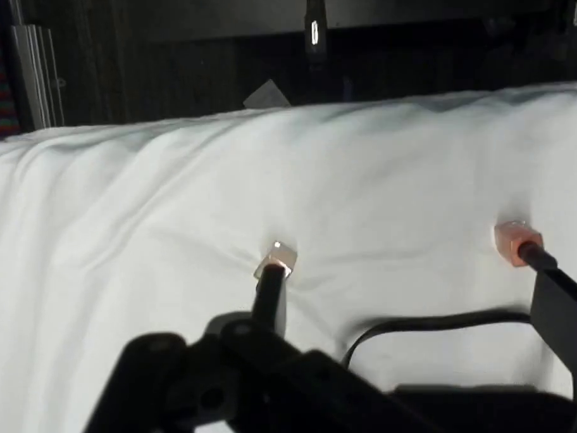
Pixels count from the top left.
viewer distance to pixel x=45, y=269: 18.7 in.
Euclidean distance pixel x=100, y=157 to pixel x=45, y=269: 5.0 in.
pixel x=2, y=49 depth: 49.7 in.
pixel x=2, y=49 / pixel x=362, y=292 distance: 49.4 in.
